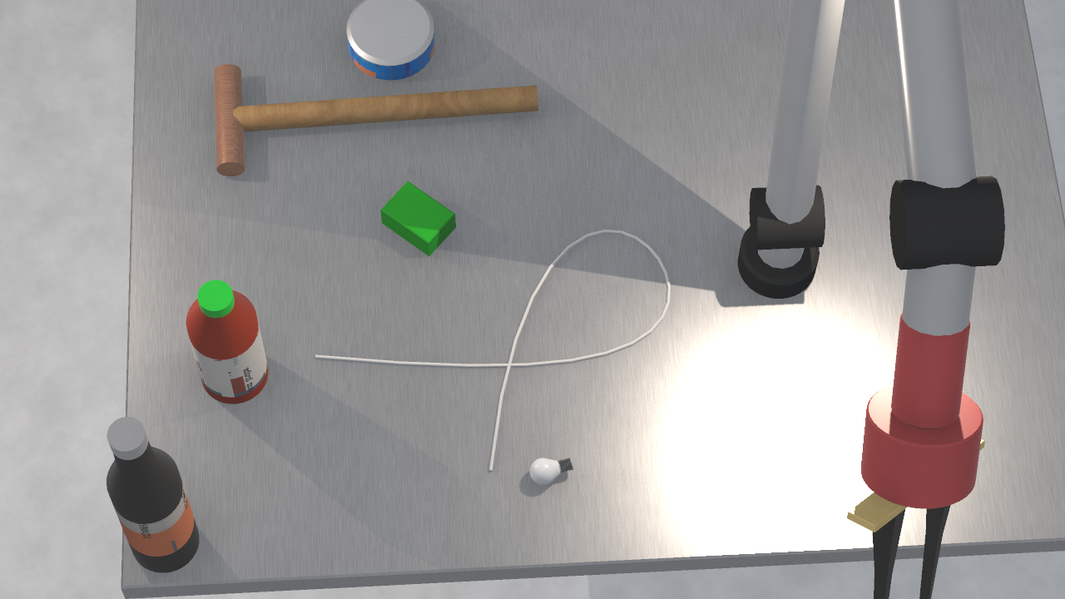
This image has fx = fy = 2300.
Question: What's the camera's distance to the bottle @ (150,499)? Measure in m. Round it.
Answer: 1.9 m.

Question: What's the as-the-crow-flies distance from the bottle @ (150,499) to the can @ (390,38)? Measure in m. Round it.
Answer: 0.6 m.

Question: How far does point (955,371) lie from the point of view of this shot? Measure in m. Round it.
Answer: 1.5 m.

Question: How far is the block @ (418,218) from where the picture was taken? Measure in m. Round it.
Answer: 2.1 m.

